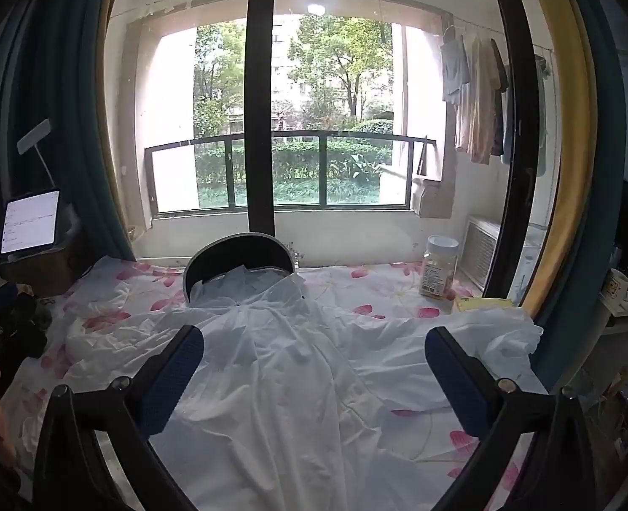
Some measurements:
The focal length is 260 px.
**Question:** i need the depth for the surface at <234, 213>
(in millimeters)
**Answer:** 1962 mm

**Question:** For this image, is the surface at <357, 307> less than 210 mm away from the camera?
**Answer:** No

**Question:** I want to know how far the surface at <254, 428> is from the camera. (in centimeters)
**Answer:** 23.5 cm

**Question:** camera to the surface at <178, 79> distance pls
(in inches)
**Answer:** 61.7 in

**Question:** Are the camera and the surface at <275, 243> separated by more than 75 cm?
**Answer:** No

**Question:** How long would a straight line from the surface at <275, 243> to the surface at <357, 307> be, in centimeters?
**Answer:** 21.9 cm

